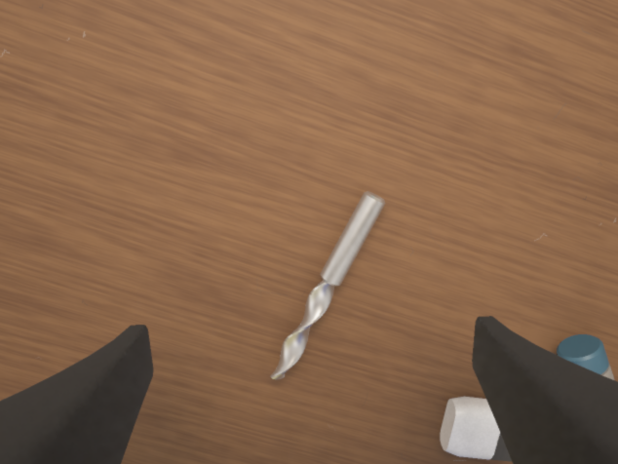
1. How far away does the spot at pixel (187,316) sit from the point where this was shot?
8.6 inches
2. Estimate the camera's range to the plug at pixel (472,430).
8.8 inches
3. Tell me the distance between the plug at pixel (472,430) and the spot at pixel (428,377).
1.1 inches
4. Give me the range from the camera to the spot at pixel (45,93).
7.6 inches
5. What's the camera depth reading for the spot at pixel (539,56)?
7.7 inches
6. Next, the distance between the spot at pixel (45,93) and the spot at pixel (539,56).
7.0 inches
